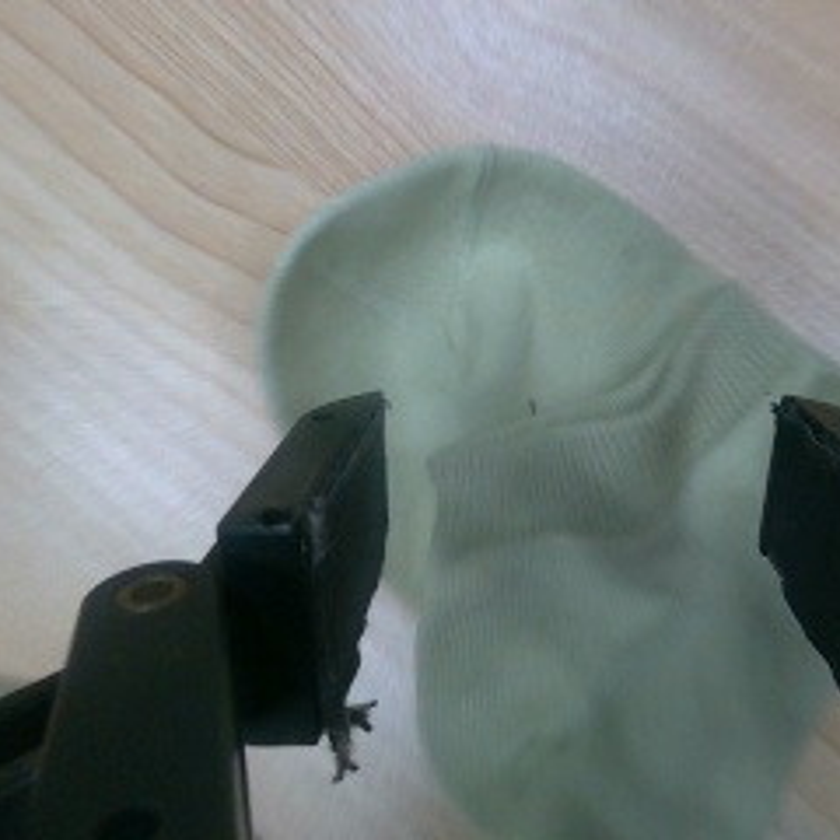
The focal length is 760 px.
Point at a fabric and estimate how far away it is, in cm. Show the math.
Location: (481, 292)
Opposite edges: (264, 316), (821, 698)
Apparent size = √((821 − 264)² + (698 − 316)²) = 675 px
True size ≈ 10.7 cm
Distance = focal length × true size / apparent size = 760 × 10.7 / 675 = 12.0 cm
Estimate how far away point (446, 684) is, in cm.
11.3
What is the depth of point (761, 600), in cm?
11.0
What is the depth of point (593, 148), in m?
0.133
